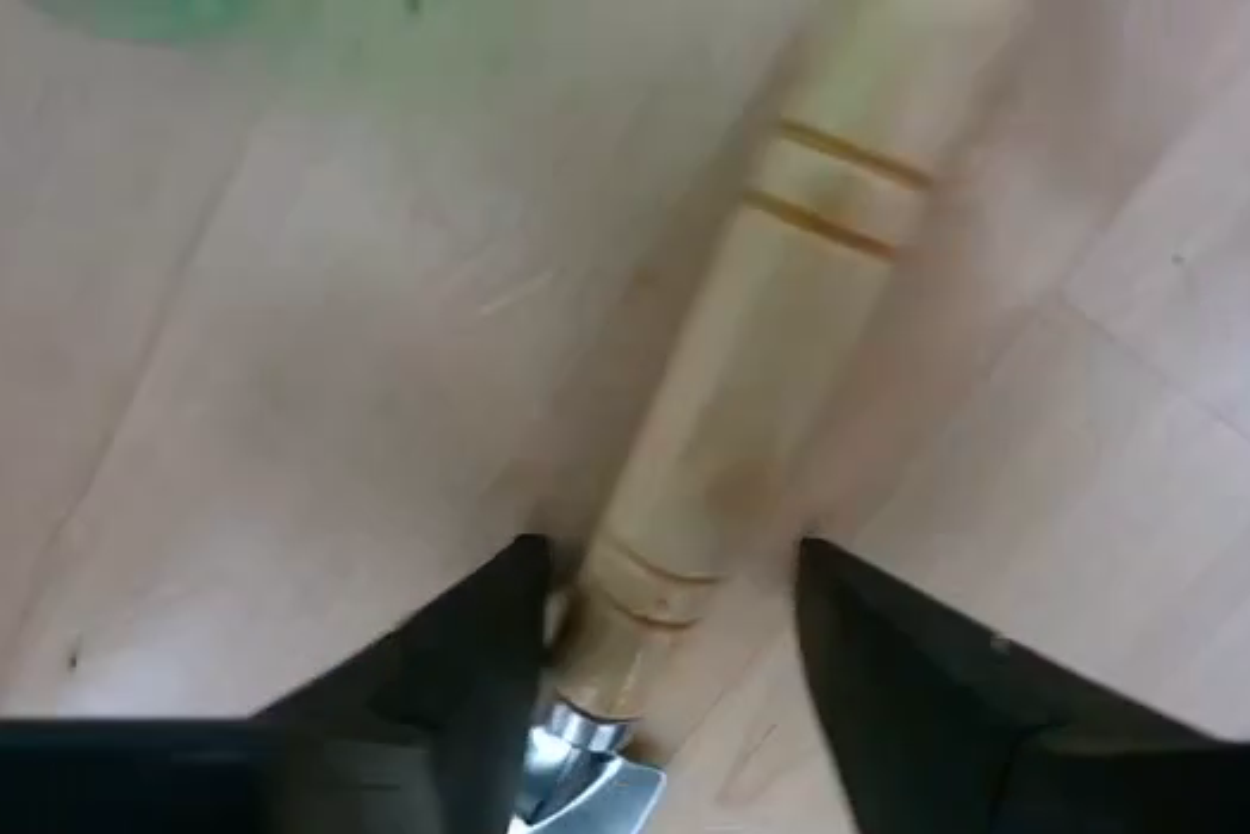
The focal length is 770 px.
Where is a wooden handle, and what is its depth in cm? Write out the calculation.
Location: (825, 218)
Endpoints: (696, 303), (837, 373)
Size in pixels = sqrt((837 - 696)^2 + (373 - 303)^2) = 157 px
Physical size ≈ 1.8 cm
Distance from the camera = focal length * physical size / size in pixels = 770 * 1.8 / 157 = 8.8 cm
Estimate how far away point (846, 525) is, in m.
0.102
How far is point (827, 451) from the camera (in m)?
0.097
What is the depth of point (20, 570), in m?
0.102
